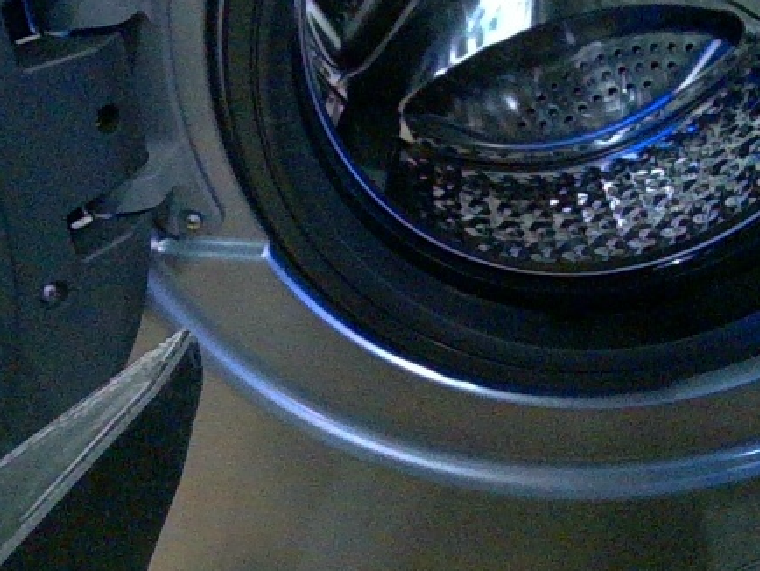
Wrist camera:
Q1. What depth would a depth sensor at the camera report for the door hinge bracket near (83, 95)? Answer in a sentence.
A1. Relative to the camera, the door hinge bracket near (83, 95) sits at a depth of 25.2 cm.

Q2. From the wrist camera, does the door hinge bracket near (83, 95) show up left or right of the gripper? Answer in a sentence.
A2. In this image, the door hinge bracket near (83, 95) sits on the gripper's left.

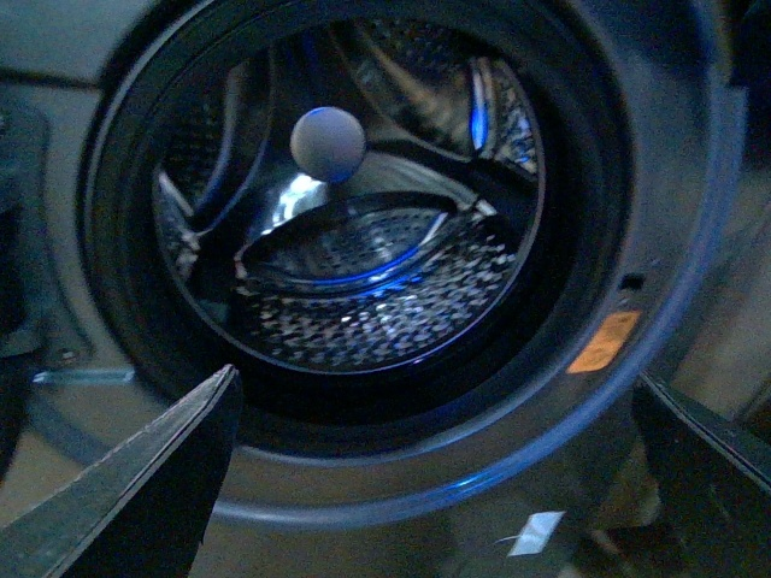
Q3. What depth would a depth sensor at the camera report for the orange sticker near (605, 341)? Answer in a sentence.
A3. Relative to the camera, the orange sticker near (605, 341) sits at a depth of 37.2 cm.

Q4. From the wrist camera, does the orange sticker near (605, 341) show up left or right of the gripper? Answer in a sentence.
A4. In this image, the orange sticker near (605, 341) sits on the gripper's right.

